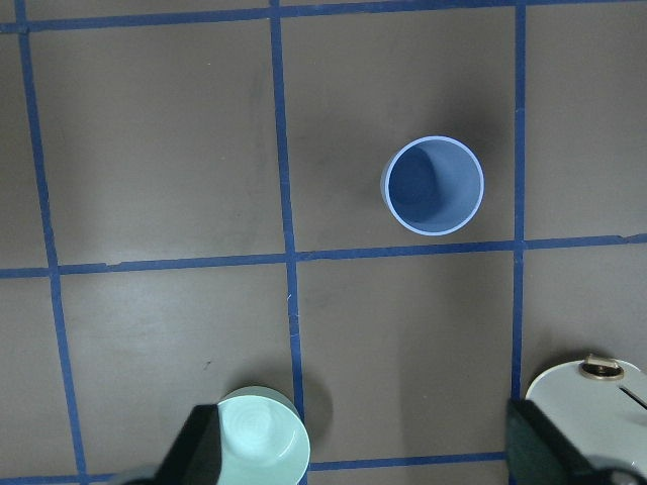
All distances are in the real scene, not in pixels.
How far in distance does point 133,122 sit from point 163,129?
29mm

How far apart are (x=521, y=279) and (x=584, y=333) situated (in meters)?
0.095

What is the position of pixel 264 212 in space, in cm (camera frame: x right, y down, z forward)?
(-6.2, -3.0, 47.8)

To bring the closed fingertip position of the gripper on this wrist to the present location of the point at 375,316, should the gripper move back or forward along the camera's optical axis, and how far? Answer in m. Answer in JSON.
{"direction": "forward", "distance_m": 0.337}

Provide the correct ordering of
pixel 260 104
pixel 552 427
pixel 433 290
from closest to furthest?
1. pixel 552 427
2. pixel 260 104
3. pixel 433 290

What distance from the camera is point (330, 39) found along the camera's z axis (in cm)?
45.2

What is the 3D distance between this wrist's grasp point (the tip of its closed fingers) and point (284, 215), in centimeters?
33.4

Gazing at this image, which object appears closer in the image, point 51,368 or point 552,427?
point 552,427

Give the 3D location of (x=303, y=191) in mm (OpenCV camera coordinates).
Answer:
(-22, -52, 475)

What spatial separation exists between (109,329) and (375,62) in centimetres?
38.6

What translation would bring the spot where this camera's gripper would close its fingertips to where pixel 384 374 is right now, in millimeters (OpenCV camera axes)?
(52, 85, 348)

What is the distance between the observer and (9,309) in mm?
491

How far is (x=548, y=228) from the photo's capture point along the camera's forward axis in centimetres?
48.5

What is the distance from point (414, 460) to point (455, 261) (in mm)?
229

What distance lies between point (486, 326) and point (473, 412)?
0.325 feet

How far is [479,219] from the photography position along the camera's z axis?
1.583 feet

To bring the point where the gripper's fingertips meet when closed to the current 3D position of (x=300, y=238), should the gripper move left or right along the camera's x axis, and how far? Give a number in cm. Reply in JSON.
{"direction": "left", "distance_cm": 3.7}

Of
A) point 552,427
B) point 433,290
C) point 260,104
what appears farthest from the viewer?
point 433,290

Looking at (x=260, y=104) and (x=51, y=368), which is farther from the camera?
(x=51, y=368)

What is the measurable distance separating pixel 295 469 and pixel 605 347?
0.355 metres

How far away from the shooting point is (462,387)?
0.512 m

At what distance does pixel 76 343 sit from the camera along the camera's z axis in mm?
497

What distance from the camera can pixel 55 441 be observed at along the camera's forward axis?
20.27 inches

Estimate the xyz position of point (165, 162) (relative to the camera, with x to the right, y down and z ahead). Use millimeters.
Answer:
(-160, -80, 469)

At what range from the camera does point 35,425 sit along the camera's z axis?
1.679ft

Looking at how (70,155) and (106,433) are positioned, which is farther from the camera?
(106,433)

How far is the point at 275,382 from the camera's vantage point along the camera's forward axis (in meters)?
0.508
